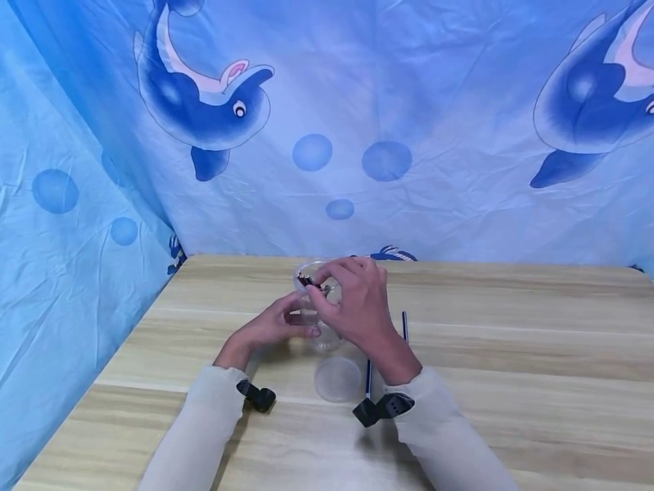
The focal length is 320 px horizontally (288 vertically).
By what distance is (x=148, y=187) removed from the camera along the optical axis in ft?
2.344

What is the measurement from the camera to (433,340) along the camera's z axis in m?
0.539

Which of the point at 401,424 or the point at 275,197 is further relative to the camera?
the point at 275,197

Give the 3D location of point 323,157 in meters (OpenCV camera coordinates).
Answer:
(-0.007, -0.178, 0.574)

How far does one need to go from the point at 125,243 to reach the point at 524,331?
2.463ft

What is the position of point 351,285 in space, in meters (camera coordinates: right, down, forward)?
(0.029, 0.053, 0.376)

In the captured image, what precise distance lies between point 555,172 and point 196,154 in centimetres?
63.8

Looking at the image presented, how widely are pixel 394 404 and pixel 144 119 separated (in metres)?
0.633

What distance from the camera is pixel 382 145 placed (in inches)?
21.70

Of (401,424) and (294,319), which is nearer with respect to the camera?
(401,424)

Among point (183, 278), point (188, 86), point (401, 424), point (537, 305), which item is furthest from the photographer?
point (183, 278)

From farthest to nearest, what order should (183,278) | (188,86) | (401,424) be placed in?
1. (183,278)
2. (188,86)
3. (401,424)

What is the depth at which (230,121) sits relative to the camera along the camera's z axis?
54.0cm

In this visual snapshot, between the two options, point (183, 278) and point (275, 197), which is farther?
point (183, 278)

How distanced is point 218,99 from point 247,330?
0.411 m

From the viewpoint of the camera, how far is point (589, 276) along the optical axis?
63.0 centimetres

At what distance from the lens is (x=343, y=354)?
54.0 centimetres

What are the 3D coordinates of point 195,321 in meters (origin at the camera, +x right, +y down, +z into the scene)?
(-0.258, 0.165, 0.622)

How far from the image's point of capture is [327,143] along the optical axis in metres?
0.558

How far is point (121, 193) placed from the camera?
59.9 cm

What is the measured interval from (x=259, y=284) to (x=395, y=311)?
298 millimetres

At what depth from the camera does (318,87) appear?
493 millimetres

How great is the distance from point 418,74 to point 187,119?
38.6 cm
